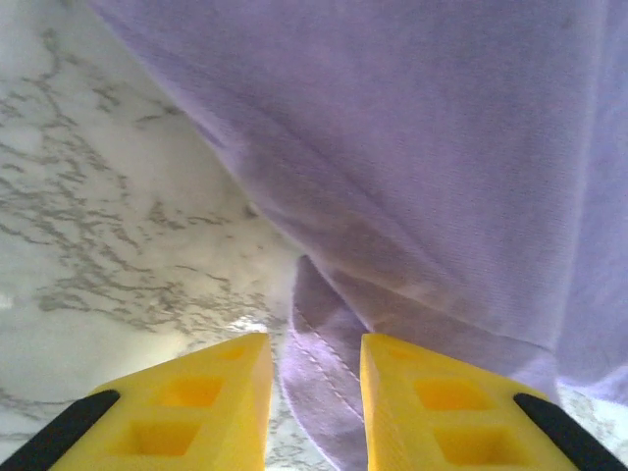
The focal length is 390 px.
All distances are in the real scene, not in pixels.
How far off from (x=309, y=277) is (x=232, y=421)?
48 mm

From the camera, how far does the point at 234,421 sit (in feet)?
0.207

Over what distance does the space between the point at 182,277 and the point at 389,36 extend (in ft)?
0.249

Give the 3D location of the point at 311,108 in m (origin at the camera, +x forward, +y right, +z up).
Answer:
(0.090, 0.000, 0.029)

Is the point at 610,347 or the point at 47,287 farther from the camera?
the point at 610,347

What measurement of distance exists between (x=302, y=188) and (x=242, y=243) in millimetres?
20

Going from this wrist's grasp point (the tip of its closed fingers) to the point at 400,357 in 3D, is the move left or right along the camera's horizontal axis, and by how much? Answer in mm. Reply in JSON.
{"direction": "right", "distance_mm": 17}

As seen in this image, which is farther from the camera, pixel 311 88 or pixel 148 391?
pixel 311 88

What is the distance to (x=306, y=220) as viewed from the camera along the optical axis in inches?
3.80

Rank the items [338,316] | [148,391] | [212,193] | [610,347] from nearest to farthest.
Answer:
[148,391] < [212,193] < [338,316] < [610,347]

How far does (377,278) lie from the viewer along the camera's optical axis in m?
0.108

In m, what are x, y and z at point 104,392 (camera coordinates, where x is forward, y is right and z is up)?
(0.065, -0.036, -0.027)

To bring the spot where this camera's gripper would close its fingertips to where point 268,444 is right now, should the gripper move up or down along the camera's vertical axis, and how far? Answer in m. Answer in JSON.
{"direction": "down", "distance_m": 0.036}

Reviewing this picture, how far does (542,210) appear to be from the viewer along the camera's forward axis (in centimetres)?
12.4

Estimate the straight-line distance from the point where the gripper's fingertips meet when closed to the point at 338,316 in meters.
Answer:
0.016

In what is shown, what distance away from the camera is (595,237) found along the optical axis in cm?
14.8

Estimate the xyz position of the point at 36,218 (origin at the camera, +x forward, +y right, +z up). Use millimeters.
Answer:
(75, -54, 3)

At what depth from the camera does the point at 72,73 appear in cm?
7.0

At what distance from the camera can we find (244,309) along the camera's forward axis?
10.0 centimetres

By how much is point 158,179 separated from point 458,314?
9.7 cm

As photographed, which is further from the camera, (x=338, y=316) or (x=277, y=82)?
(x=338, y=316)

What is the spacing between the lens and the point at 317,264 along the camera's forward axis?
102 mm

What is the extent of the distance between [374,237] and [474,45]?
58 millimetres

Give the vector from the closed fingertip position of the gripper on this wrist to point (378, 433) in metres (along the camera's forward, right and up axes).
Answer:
(-0.016, 0.013, -0.012)

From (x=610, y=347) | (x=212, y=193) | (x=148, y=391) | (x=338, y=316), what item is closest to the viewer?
(x=148, y=391)

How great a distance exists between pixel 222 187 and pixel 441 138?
0.199ft

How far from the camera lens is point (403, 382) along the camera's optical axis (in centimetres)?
6.9
